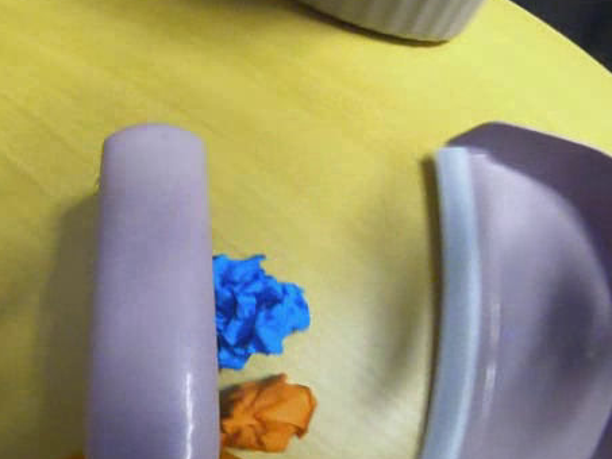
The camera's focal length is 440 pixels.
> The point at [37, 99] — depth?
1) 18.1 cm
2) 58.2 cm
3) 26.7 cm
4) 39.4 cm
1
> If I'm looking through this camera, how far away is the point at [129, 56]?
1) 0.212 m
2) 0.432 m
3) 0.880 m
1
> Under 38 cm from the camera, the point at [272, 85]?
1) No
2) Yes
2
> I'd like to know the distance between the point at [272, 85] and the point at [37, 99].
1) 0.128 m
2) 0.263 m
1
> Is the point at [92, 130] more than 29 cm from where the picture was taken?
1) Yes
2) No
2
